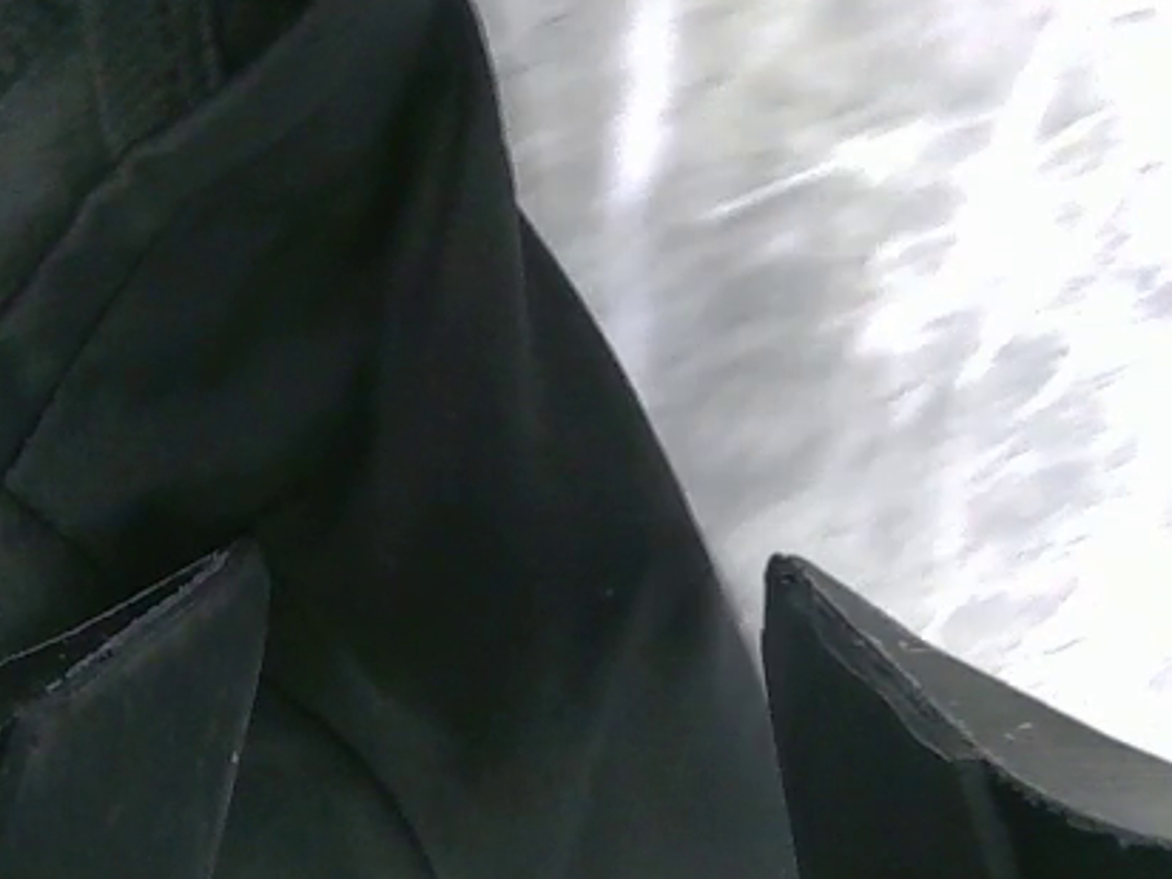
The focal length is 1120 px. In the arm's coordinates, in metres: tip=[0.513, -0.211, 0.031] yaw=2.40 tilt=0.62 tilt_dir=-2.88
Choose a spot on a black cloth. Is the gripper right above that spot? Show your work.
Black cloth: at (137, 265)
Going straight down, the gripper lands at: (483, 538)
Offset right in the image ≈ -0.041 m
Offset up in the image ≈ 0.042 m
Image right, in the arm's axes = (cos(yaw), sin(yaw)) = (cos(2.40), sin(2.40)) = (-0.737, 0.675)
Image up, in the arm's axes = (-sin(yaw), cos(yaw)) = (-0.675, -0.737)
Move = offset right × image right + offset up × image up = -0.041 × (-0.737, 0.675) + 0.042 × (-0.675, -0.737) = (0.002, -0.059) m
Goal = tip + move = (0.513, -0.211) + (0.002, -0.059) = (0.515, -0.270) m
Length of the move = √(0.002² + (-0.059)²) = 0.059 m
Lined up (within 0.02 m)? 0.059 ≥ 0.02, so no
